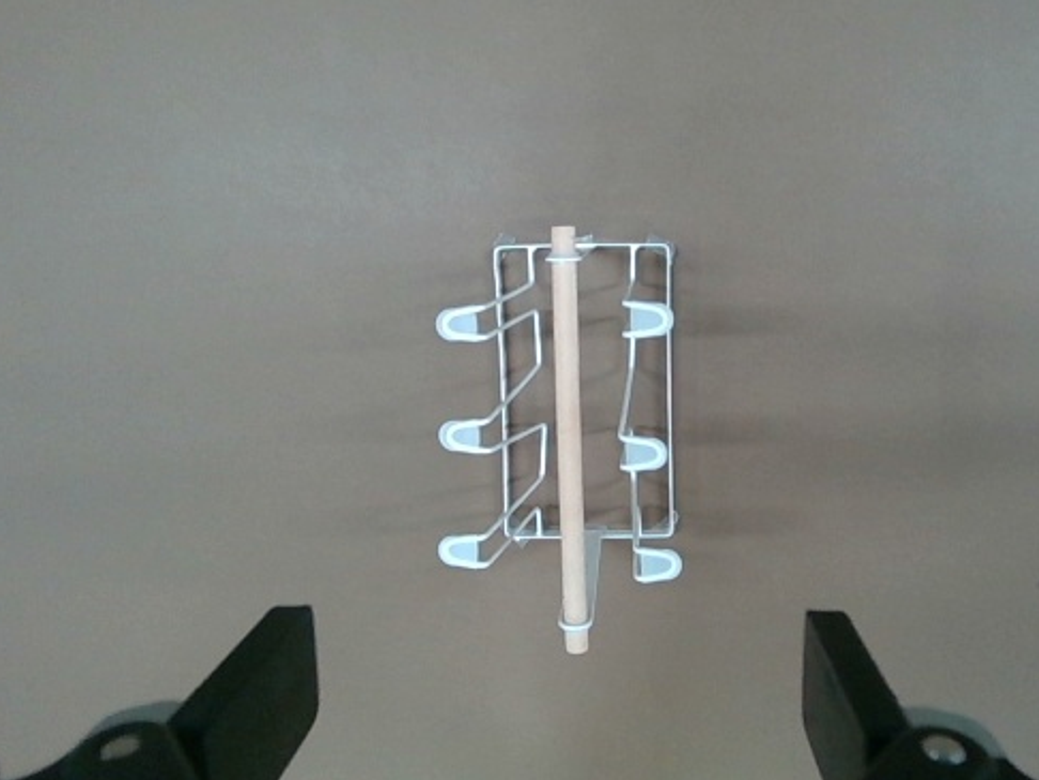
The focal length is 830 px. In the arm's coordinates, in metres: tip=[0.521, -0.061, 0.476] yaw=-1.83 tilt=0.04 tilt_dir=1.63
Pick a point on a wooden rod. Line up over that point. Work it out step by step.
Wooden rod: pixel (565, 236)
Going straight down, the gripper lands at: (622, 365)
Gap right in the picture ≈ -0.025 m
Gap up in the picture ≈ 0.093 m
Picture right, in the arm's axes = (cos(yaw), sin(yaw)) = (cos(-1.83), sin(-1.83)) = (-0.256, -0.967)
Picture up, in the arm's axes = (-sin(yaw), cos(yaw)) = (0.967, -0.256)
Move = gap right × picture right + gap up × picture up = -0.025 × (-0.256, -0.967) + 0.093 × (0.967, -0.256) = (0.096, 0.000) m
Goal = tip + move = (0.521, -0.061) + (0.096, 0.000) = (0.617, -0.061) m
Distance to move = √(0.096² + 0.000²) = 0.096 m
Lined up before moving (within 0.02 m)? 0.096 ≥ 0.02, so no
